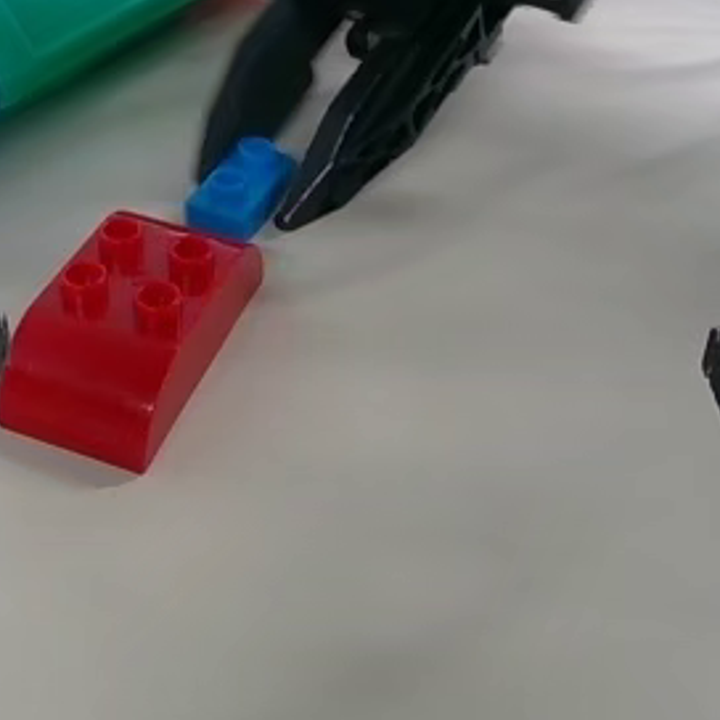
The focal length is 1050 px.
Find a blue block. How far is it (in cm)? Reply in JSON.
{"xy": [242, 191], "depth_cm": 24.7}
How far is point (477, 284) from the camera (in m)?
0.242
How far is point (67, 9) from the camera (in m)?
0.263
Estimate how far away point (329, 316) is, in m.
0.232
